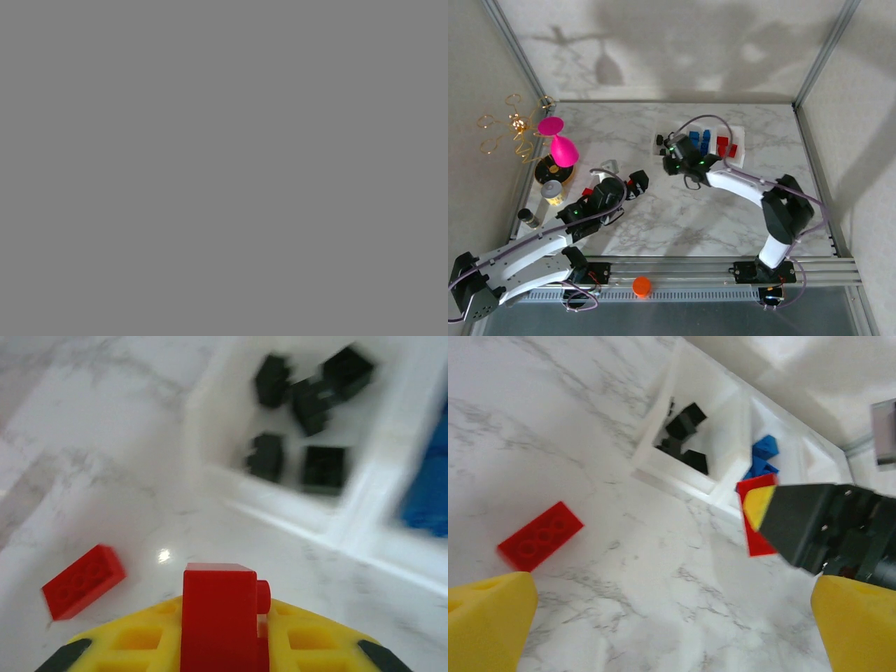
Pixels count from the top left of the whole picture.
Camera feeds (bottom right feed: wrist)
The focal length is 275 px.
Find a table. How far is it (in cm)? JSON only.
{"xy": [531, 420], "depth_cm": 28.1}
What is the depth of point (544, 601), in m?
0.23
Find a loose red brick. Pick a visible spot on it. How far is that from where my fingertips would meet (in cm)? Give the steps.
Where the fingertips would meet: at (673, 588), depth ≈ 9.5 cm
Loose red brick: at (541, 535), depth ≈ 22.8 cm
Forward = object depth - fingertip depth = 22.8 - 9.5 = 13.3 cm
Right of the fingertips ≈ -10.9 cm
Down from the fingertips ≈ -0.2 cm
Straight-line distance = √(forward² + right² + down²) = √(13.3² + (-10.9)² + (-0.2)²) = 17.2 cm
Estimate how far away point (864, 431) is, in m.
0.75
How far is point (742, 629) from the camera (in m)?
0.33
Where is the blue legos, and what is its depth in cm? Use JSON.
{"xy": [763, 452], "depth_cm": 45.0}
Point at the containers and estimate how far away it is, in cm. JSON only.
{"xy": [665, 472], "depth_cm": 31.2}
